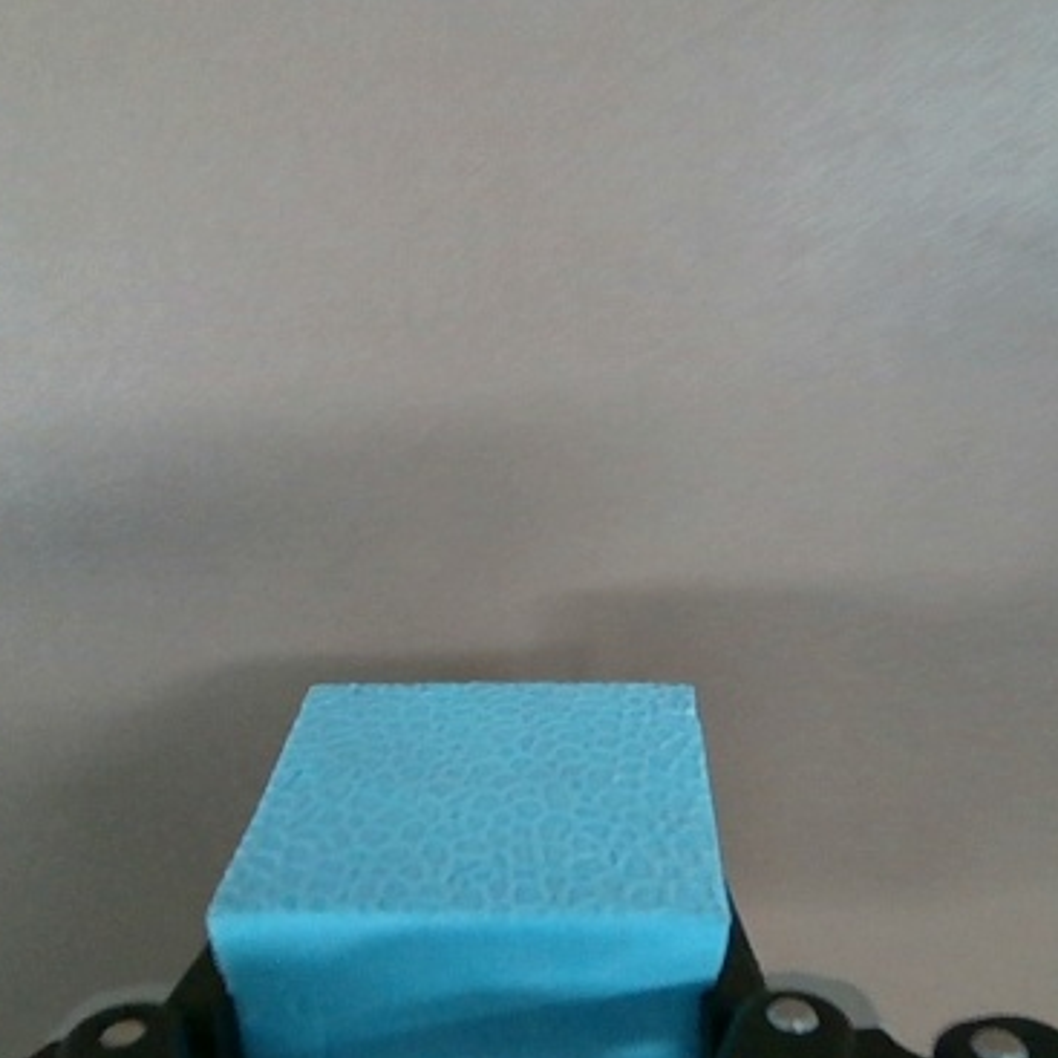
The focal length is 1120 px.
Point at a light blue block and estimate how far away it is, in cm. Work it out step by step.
Pixel: (471, 915)
Opposite edges: (211, 936), (725, 936)
Size in the image = 725 - 211 = 514 px
Real size: about 5.5 cm
Depth = focal length * real size / size in the image = 1120 * 5.5 / 514 = 12.0 cm
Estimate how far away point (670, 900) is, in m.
0.119
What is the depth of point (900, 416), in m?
0.223
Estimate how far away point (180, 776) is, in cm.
24.1
